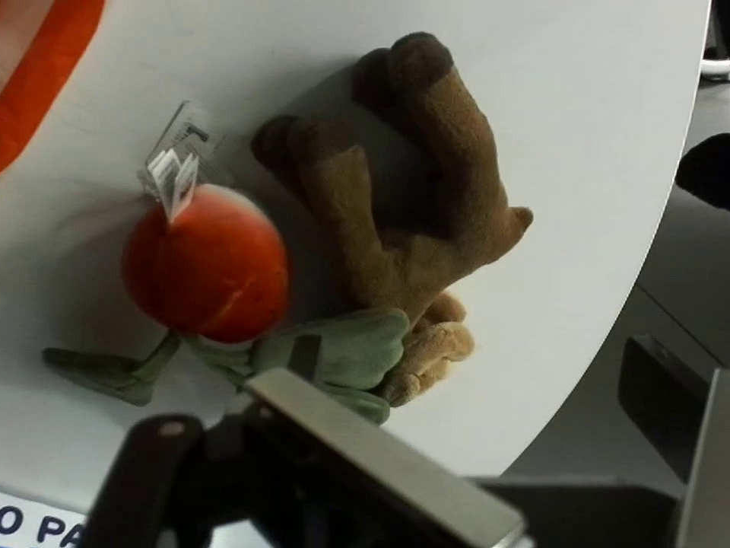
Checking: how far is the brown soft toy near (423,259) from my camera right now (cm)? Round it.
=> 28
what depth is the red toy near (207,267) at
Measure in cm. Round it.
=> 24
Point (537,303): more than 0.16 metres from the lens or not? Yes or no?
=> yes
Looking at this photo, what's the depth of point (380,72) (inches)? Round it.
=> 10
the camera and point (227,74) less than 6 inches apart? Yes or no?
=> no
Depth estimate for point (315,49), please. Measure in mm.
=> 264
